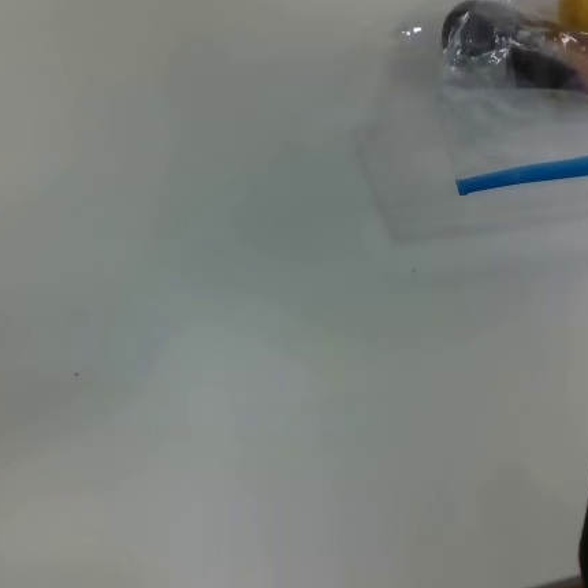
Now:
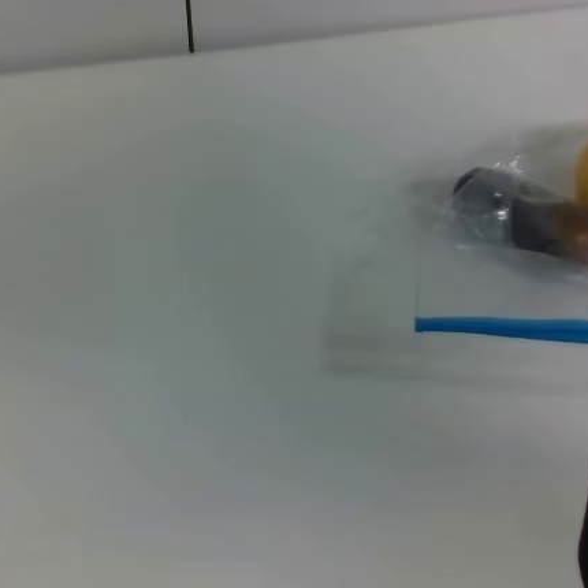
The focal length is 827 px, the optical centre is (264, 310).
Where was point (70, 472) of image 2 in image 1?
[38, 291]
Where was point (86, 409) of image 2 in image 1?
[53, 237]
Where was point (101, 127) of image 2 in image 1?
[62, 1]
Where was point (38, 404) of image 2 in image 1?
[4, 234]
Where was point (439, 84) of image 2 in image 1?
out of view
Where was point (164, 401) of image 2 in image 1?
[131, 227]
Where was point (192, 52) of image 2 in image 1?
out of view
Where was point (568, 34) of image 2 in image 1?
out of view
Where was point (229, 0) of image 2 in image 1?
out of view
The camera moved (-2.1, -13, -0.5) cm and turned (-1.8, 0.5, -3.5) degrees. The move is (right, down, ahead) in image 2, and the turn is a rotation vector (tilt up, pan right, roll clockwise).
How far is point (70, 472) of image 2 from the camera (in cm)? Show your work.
In image 1: (38, 291)
Lens distortion: small
Without the rotation = (38, 291) rotated by (1.8, -0.5, 3.5) degrees = (32, 251)
Shift in y = 251 − 472 = -221 px
Pixels from centre = 251 − 310 = -59 px
Depth = (focal length × move down − pixels from centre × move ahead) / shift = (827 × (-13) − (-59) × (-0.5)) / (-221) = (-10751 − 29.5) / (-221) = -10780.5 / (-221) = 48.8 cm
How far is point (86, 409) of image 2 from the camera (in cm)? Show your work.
In image 1: (53, 237)
Lens distortion: small
Without the rotation = (53, 237) rotated by (1.8, -0.5, 3.5) degrees = (50, 197)
Shift in y = 197 − 409 = -212 px
Pixels from centre = 197 − 310 = -113 px
Depth = (focal length × move down − pixels from centre × move ahead) / shift = (827 × (-13) − (-113) × (-0.5)) / (-212) = (-10751 − 56.5) / (-212) = -10807.5 / (-212) = 51.0 cm
